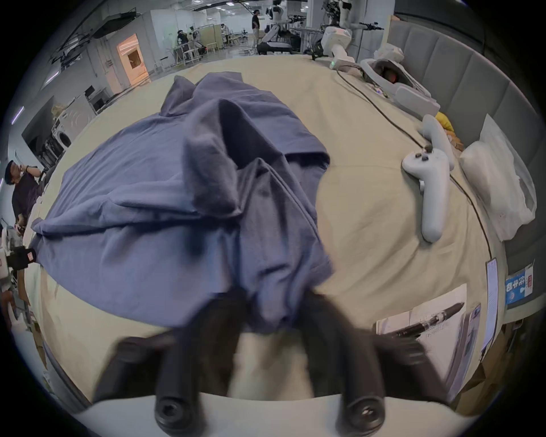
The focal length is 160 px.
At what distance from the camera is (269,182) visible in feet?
0.39

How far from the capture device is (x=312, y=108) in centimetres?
20.0

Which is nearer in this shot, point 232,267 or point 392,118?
point 232,267

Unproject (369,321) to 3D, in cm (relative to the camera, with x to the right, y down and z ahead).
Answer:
(7.1, 7.6, 8.9)

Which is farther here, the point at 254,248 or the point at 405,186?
the point at 405,186

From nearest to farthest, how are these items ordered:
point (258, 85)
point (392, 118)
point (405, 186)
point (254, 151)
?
point (254, 151), point (405, 186), point (392, 118), point (258, 85)

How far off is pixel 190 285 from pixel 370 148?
234 millimetres

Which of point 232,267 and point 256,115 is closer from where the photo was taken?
point 232,267

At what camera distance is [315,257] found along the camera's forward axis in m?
0.10

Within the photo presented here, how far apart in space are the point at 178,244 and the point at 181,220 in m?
0.02

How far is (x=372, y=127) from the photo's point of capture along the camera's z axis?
187 mm

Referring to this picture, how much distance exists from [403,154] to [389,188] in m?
0.09

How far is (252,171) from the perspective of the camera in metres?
0.12

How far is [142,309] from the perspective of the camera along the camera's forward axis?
9.1 centimetres

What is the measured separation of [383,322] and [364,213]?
92mm

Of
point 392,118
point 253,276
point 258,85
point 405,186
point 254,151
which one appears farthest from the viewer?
point 258,85

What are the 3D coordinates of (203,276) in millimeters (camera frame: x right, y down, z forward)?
(-50, 42, 104)

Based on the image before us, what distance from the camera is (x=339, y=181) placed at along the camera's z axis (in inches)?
5.53

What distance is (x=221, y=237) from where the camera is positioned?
0.11m

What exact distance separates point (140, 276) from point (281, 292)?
0.12 m

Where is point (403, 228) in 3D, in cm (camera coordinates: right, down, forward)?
(12.4, 0.9, 12.0)

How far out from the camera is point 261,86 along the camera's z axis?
0.800 ft

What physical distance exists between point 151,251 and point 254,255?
0.314 ft
